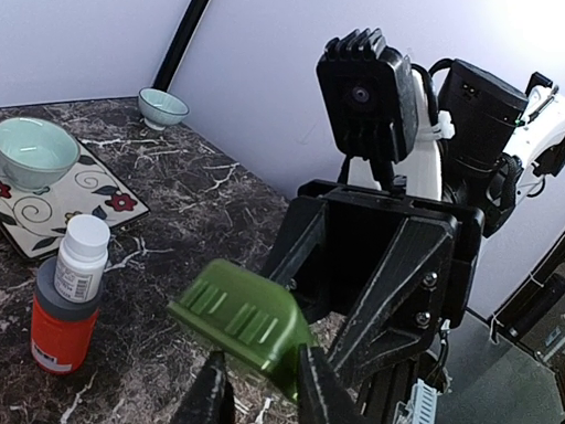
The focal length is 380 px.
[request] Determine the axial distance between the fingertips and the white bottle at (82, 261).
[reply] ~10.8 cm
[request] Relative to my fingertips, how far to the side is the white bottle at (82, 261)?
[reply] 11.3 cm to the left
